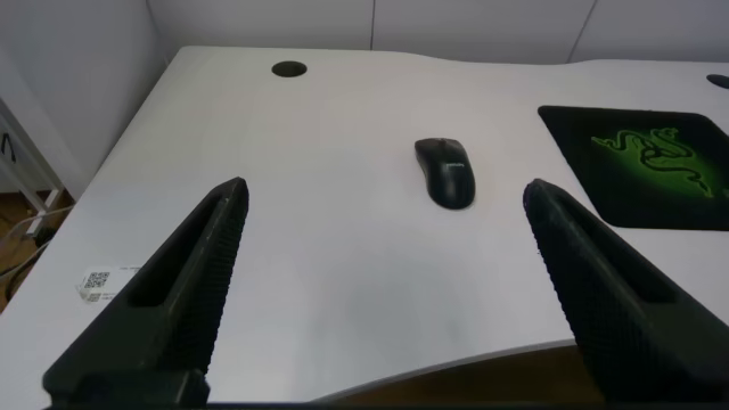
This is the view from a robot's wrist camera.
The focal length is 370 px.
Q: What's the actual width across the mouse at (441, 154) in cm?
A: 5.1 centimeters.
Q: At what distance from the camera does the mouse at (441, 154) appear in cm?
A: 43.0 centimeters.
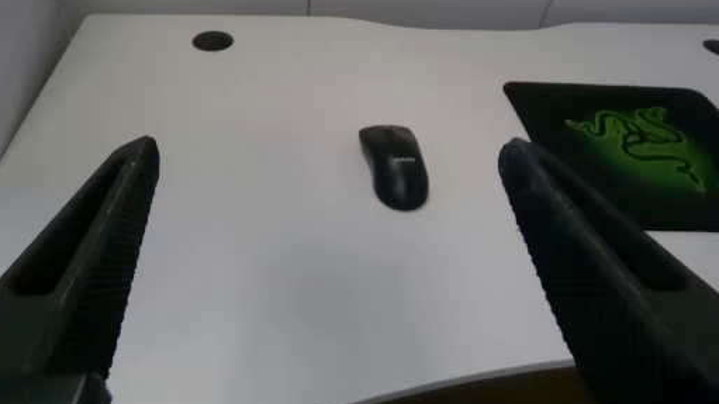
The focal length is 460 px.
Q: At what distance from the camera does the mouse at (389, 141) appear in cm?
A: 46.9 centimeters.
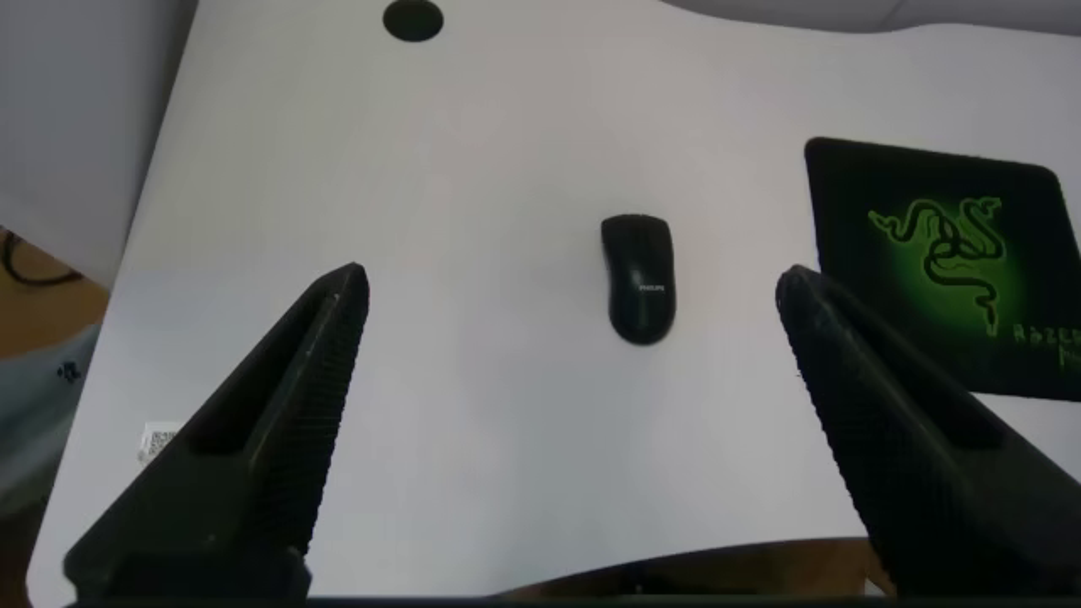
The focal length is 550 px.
Q: At what distance from the camera does the mouse at (635, 235) appear in cm?
A: 44.7 centimeters.
